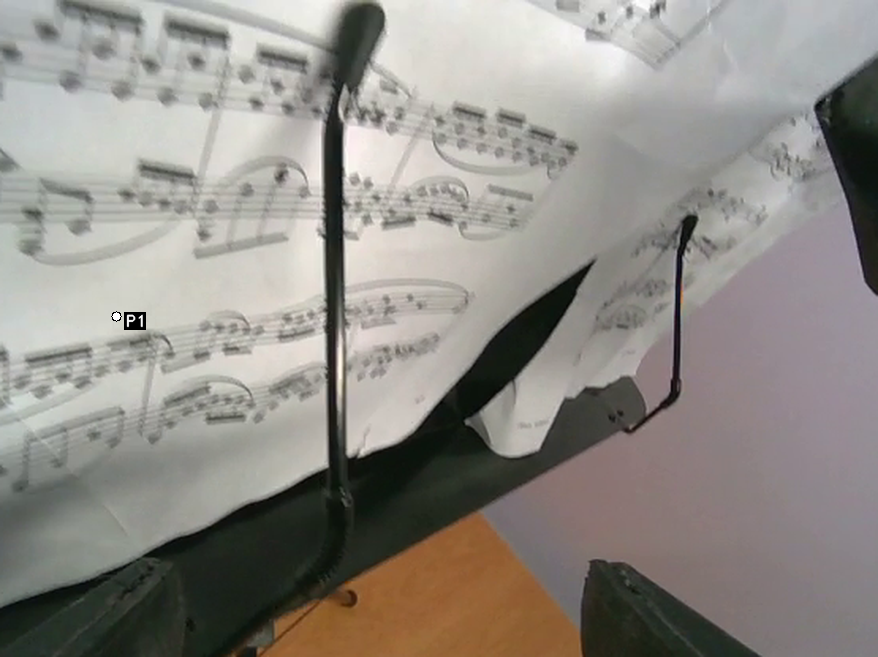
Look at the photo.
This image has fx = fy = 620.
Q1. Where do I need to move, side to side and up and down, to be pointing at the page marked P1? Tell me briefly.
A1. Approximately 4.2 cm to the left and 3.8 cm up.

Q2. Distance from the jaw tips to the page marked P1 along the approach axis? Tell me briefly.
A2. Something like 2.0 cm.

